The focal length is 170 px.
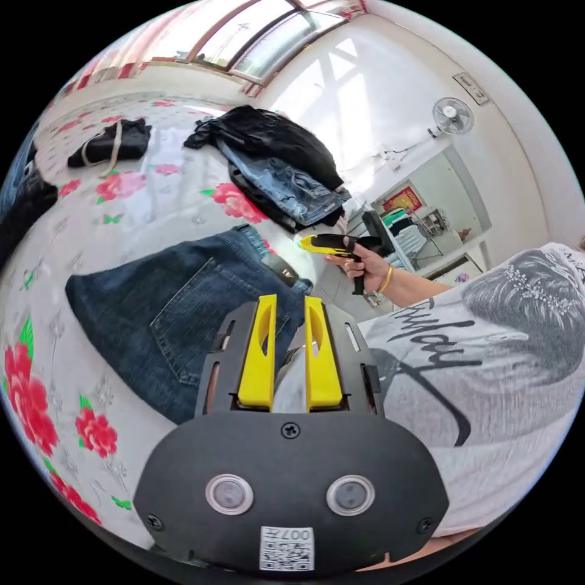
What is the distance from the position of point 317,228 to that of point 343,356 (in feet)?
2.06

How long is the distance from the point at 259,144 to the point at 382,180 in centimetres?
161.4

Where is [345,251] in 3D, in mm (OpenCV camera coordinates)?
(103, -93, 328)

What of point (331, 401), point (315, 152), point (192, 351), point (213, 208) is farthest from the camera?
point (315, 152)

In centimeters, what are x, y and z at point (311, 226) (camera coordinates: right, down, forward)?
(6.4, -26.2, 60.4)

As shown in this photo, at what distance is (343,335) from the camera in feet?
0.30

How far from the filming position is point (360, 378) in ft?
0.23

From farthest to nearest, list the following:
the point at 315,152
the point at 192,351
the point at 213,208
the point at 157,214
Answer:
the point at 315,152, the point at 213,208, the point at 157,214, the point at 192,351

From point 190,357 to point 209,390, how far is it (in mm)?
186

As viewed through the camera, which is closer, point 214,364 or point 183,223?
point 214,364

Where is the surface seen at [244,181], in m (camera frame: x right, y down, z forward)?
(-0.166, -0.384, 0.481)

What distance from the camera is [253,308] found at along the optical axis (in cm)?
10.5

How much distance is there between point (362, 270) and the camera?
1.129ft

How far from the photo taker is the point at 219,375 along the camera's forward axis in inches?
2.65

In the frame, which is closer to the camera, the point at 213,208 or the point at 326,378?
the point at 326,378

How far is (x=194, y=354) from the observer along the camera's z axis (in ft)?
0.70

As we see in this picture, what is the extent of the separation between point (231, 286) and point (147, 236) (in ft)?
0.70

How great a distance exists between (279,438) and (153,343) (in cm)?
23.4

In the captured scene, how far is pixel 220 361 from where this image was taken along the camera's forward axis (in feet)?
0.24

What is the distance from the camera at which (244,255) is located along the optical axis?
0.32m

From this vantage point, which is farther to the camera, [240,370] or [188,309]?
[188,309]

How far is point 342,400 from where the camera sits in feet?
0.21

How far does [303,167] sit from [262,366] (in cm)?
78.6
